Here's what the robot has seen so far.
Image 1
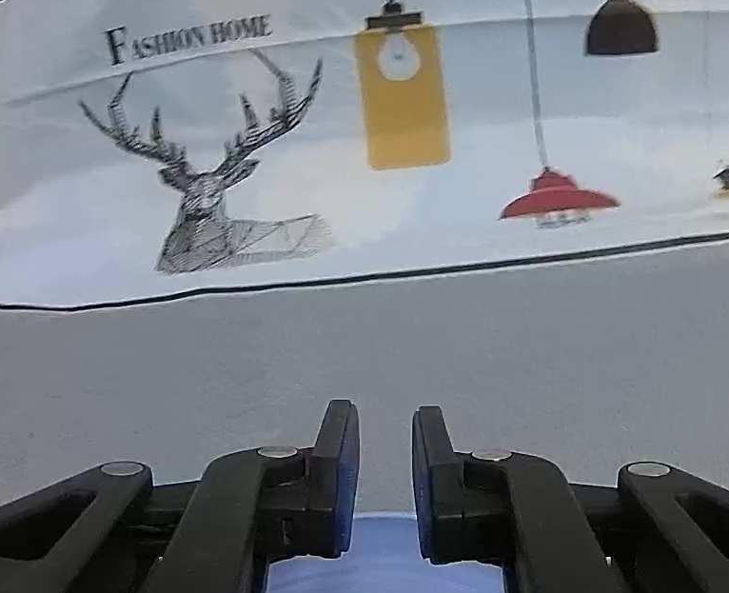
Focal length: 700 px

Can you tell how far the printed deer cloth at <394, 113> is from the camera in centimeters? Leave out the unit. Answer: 52.9
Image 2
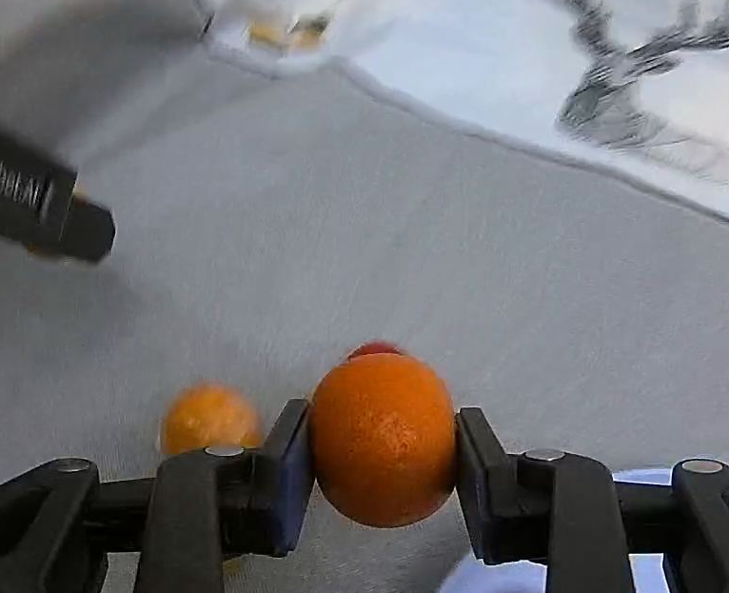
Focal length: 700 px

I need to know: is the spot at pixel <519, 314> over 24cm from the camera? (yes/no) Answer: yes
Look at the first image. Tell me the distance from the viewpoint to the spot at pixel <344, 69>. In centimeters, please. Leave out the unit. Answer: 51.9
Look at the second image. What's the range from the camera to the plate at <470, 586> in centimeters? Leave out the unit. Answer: 23.7
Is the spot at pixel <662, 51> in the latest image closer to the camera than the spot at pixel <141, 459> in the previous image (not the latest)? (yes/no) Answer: no
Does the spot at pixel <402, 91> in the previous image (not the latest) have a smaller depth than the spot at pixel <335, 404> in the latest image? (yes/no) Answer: no
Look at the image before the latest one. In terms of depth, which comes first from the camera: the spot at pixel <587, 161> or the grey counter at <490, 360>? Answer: grey counter at <490, 360>
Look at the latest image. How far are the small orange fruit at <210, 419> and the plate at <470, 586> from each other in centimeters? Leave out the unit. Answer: 11.2
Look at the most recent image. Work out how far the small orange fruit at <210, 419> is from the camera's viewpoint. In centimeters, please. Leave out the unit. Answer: 25.7
